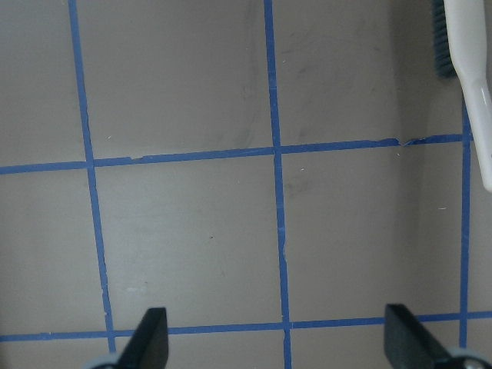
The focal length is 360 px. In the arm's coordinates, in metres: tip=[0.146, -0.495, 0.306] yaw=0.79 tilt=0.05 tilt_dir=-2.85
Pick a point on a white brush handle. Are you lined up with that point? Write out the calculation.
White brush handle: at (465, 14)
Where the gripper would land: (267, 212)
Offset right in the image ≈ 0.212 m
Offset up in the image ≈ 0.220 m
Image right, in the arm's axes = (cos(yaw), sin(yaw)) = (cos(0.79), sin(0.79)) = (0.704, 0.710)
Image up, in the arm's axes = (-sin(yaw), cos(yaw)) = (-0.710, 0.704)
Move = offset right · image right + offset up · image up = 0.212 · (0.704, 0.710) + 0.220 · (-0.710, 0.704) = (-0.007, 0.305) m
New position = tip + move = (0.146, -0.495) + (-0.007, 0.305) = (0.139, -0.190) m
Length of the move = √((-0.007)² + 0.305²) = 0.305 m
Lined up (within 0.02 m)? 0.305 ≥ 0.02, so no
